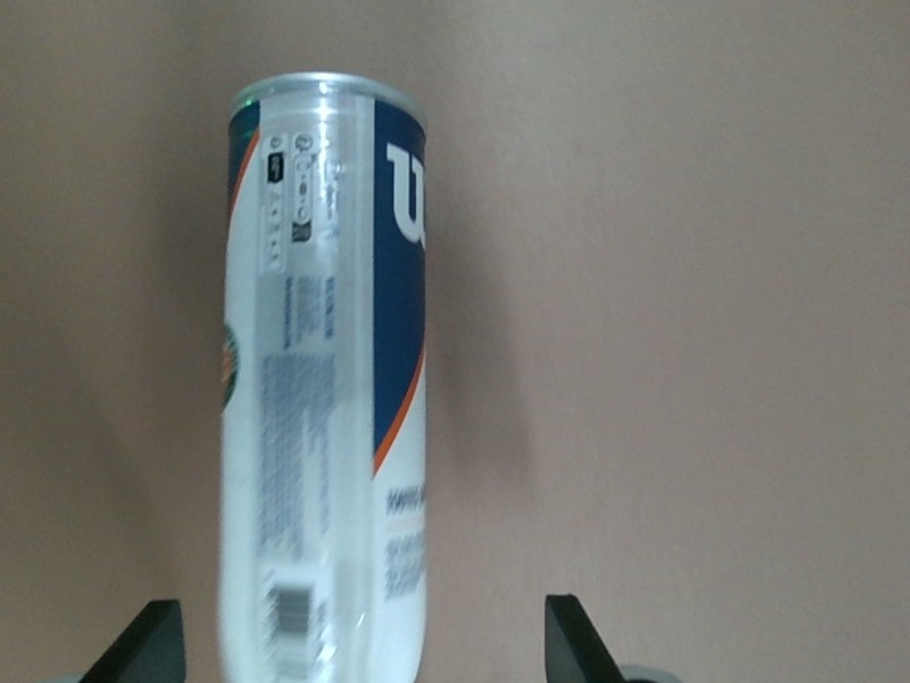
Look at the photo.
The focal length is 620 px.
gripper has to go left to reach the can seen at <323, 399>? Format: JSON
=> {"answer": true}
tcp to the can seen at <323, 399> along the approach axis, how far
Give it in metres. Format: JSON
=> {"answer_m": 0.009}
